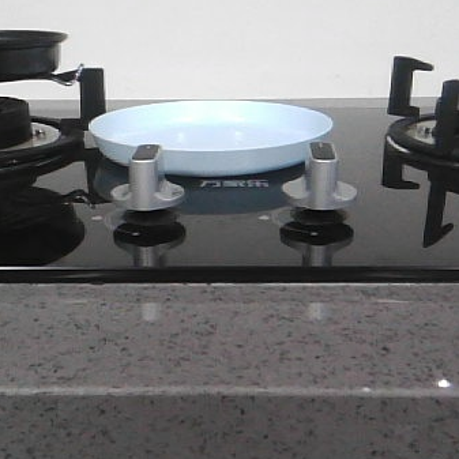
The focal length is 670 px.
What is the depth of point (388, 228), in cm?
83.7
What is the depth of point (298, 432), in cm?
23.9
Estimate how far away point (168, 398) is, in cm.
23.6
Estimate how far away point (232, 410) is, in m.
0.237
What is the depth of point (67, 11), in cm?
75.8
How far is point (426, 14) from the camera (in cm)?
75.1
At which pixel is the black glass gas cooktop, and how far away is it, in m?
(327, 218), 0.362 m
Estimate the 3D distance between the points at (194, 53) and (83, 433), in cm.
61.6
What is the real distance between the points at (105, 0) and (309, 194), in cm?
51.4
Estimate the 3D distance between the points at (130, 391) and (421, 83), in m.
0.663
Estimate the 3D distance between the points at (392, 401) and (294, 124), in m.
0.362
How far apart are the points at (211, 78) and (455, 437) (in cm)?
62.0
